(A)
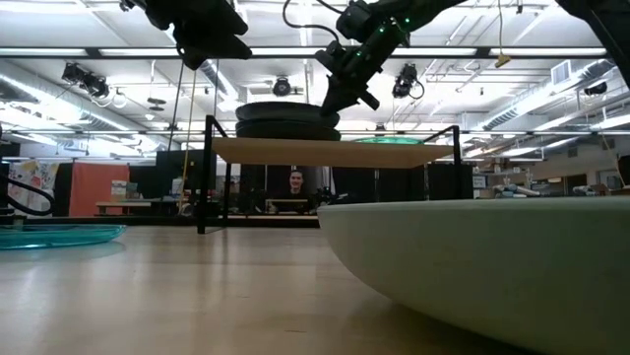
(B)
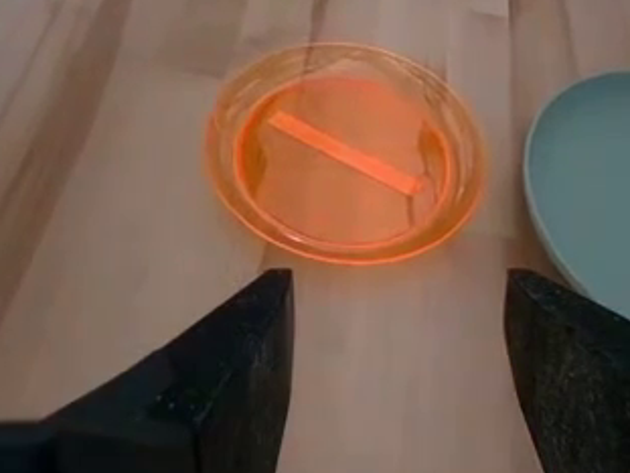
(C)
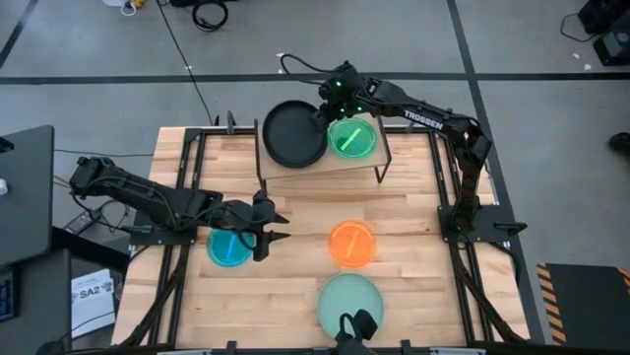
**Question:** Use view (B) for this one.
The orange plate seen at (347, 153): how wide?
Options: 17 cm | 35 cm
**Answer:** 17 cm

